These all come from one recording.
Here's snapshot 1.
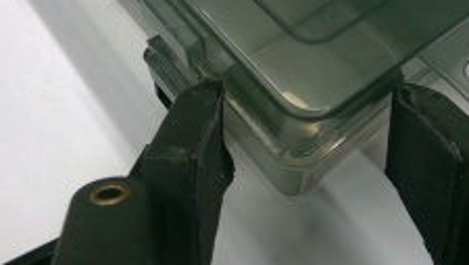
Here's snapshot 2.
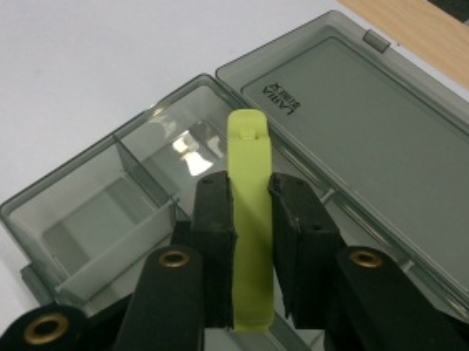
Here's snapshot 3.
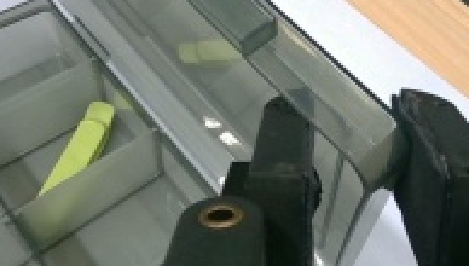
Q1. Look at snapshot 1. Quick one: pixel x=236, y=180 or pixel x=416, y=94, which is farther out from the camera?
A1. pixel x=236, y=180

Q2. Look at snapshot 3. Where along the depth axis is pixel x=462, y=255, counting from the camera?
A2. 2.9 inches

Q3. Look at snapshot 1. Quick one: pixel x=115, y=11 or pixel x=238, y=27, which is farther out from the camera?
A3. pixel x=115, y=11

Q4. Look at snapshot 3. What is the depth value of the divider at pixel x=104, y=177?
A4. 9.2 inches

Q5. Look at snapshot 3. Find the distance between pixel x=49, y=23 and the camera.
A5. 11.0 inches

